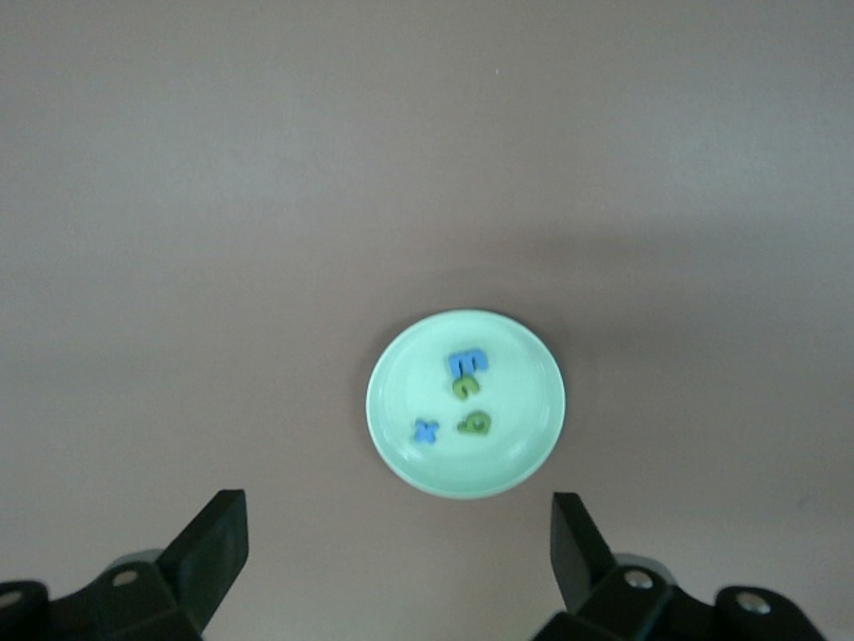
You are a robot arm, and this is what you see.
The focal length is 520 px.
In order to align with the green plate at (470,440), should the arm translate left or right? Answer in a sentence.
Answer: I'd say right.
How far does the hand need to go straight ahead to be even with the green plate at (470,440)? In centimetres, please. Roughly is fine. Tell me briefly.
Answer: Approx. 38 cm.
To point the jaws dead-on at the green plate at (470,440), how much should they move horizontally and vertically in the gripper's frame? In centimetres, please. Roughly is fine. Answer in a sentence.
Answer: It's 5 cm right and 9 cm down in the gripper's frame.
